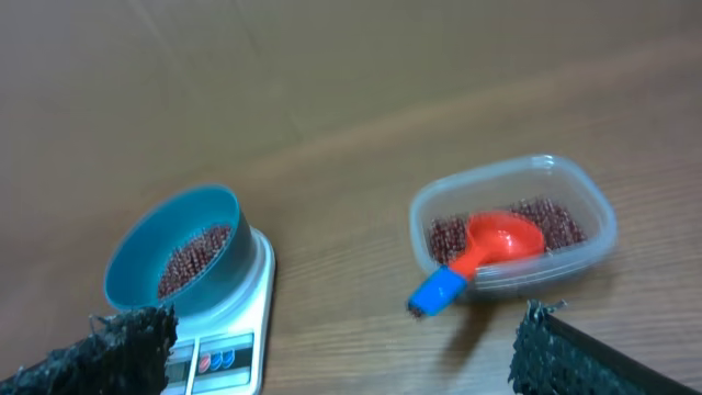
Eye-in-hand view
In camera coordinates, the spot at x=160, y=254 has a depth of 45.6 centimetres.
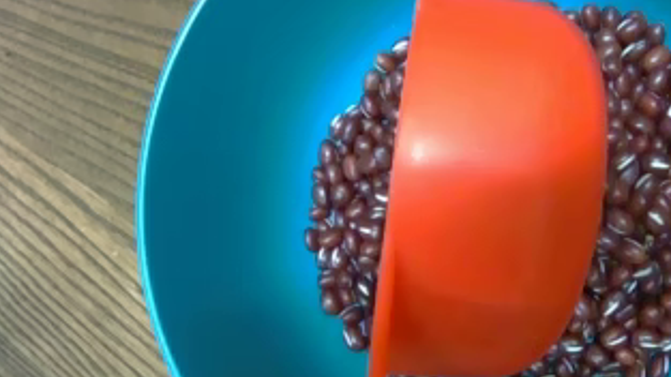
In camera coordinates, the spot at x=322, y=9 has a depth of 19.6 centimetres.
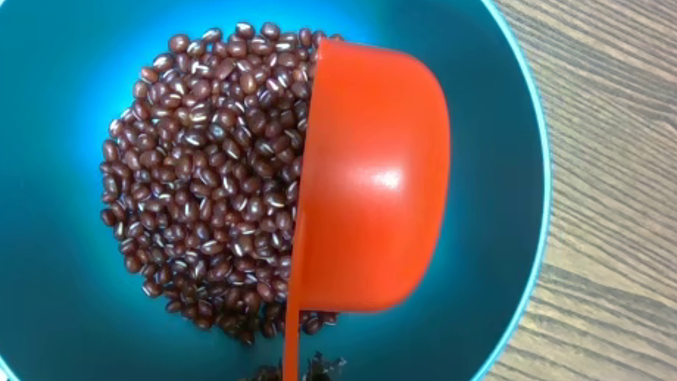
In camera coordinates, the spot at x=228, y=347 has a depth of 18.1 centimetres.
